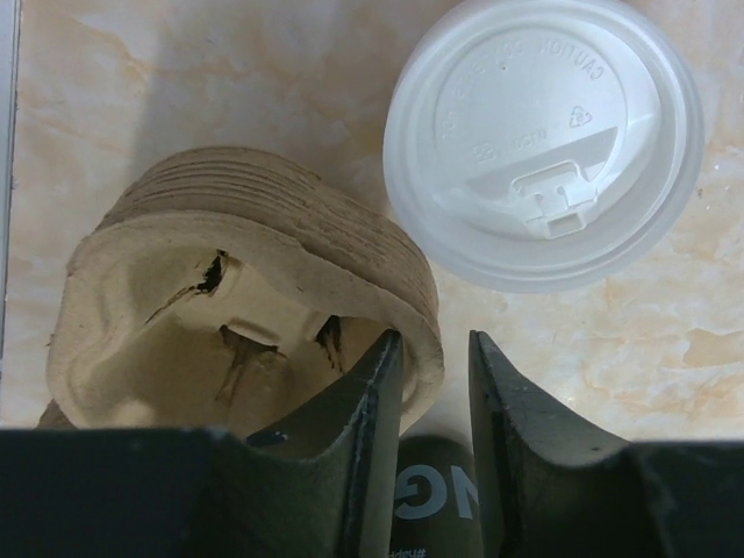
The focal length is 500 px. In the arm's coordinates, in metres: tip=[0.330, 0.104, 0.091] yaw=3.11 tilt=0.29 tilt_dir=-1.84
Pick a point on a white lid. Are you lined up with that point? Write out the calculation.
White lid: pixel (544, 133)
Going straight down, the gripper lands at: (434, 344)
Gap right in the picture ≈ 0.033 m
Gap up in the picture ≈ 0.053 m
Picture right, in the arm's axes = (cos(yaw), sin(yaw)) = (cos(3.11), sin(3.11)) = (-1.000, 0.032)
Picture up, in the arm's axes = (-sin(yaw), cos(yaw)) = (-0.032, -1.000)
Move = gap right × picture right + gap up × picture up = 0.033 × (-1.000, 0.032) + 0.053 × (-0.032, -1.000) = (-0.035, -0.052) m
Goal = tip + move = (0.330, 0.104) + (-0.035, -0.052) = (0.295, 0.052) m
Length of the move = √((-0.035)² + (-0.052)²) = 0.063 m
Lined up (within 0.02 m)? 0.063 ≥ 0.02, so no
